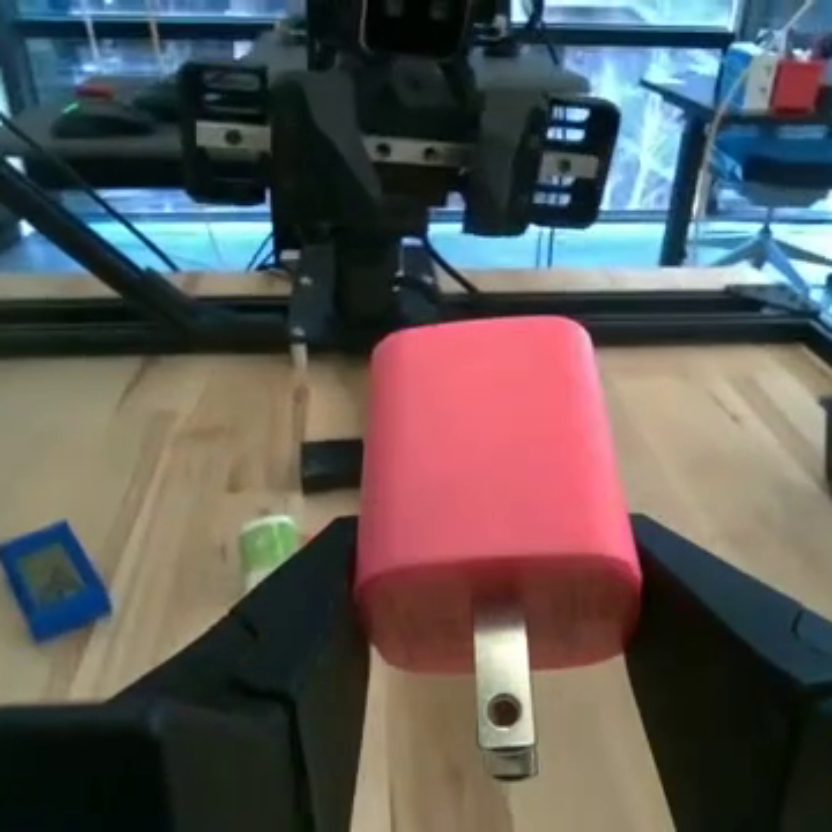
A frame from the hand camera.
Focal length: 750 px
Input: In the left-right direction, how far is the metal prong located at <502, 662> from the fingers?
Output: For the metal prong located at <502, 662>: 0.3 cm left.
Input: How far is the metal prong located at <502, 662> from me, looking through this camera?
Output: Roughly 8.1 cm.
